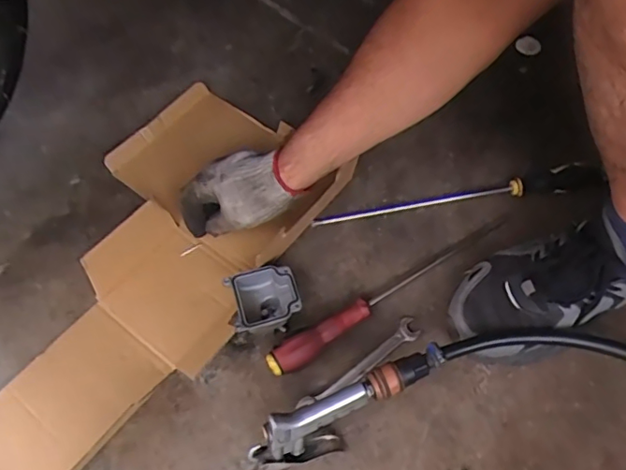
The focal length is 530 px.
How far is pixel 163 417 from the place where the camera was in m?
0.52

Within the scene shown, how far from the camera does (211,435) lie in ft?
1.66

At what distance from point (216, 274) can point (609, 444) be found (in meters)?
0.43

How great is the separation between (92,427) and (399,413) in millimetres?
294

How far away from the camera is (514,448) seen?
472 millimetres

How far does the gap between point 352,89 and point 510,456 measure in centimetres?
35.8

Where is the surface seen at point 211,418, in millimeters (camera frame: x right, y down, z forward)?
(-95, 174, 513)

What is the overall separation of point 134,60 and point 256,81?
26.5 cm

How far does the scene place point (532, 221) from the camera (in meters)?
0.60

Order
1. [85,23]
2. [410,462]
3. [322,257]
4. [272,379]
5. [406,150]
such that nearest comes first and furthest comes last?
1. [410,462]
2. [272,379]
3. [322,257]
4. [406,150]
5. [85,23]

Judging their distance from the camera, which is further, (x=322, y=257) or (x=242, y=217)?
(x=322, y=257)

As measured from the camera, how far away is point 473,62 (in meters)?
0.42

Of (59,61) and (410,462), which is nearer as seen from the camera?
(410,462)

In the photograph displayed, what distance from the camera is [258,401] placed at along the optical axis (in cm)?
51.7

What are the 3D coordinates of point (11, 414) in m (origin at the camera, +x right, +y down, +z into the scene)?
(-0.285, 0.170, 0.529)

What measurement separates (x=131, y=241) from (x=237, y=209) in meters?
0.13

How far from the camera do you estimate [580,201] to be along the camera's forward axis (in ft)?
1.99

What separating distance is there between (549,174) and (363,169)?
21.9cm

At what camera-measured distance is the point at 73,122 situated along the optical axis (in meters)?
0.78

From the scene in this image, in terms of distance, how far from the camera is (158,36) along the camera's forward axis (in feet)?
2.81

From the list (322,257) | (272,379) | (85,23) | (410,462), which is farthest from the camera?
(85,23)

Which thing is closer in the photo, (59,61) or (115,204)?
(115,204)

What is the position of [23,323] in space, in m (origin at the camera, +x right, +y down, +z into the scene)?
(-0.307, 0.094, 0.593)
